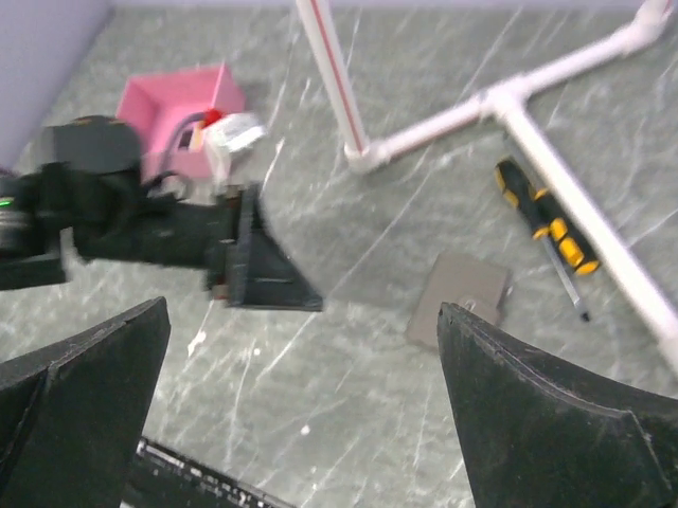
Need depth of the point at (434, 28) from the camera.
It's about 68.3 centimeters away.
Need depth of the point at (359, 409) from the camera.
It's about 48.7 centimeters away.
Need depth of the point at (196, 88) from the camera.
It's about 70.5 centimeters away.
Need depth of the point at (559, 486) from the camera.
It's about 7.5 centimeters away.
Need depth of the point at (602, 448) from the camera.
It's about 6.4 centimeters away.
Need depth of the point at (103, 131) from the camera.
It's about 29.6 centimeters away.
